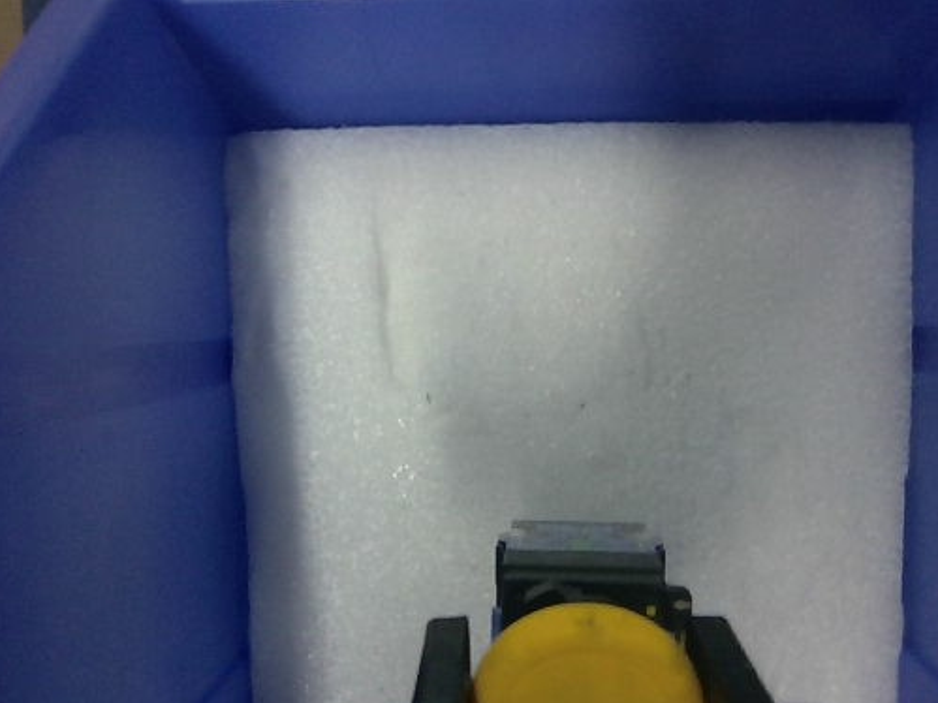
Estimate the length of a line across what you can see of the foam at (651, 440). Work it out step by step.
True span ~ 16.9 cm
Edge pixels: (241, 455), (906, 431)
Span in pixels = sqrt((906 - 241)**2 + (455 - 431)**2) = 665 px
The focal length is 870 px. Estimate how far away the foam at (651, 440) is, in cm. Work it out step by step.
Depth = focal length * true span / span in pixels = 870 * 16.9 / 665 = 22.1 cm
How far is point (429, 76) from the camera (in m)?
0.203
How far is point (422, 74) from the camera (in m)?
0.203
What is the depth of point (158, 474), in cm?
18.3
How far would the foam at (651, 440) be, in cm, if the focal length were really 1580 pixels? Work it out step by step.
Depth = focal length * true span / span in pixels = 1580 * 16.9 / 665 = 40.2 cm
